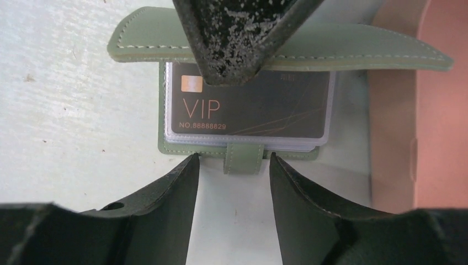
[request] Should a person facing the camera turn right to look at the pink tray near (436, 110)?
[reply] no
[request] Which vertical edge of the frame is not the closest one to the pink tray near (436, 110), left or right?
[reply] left
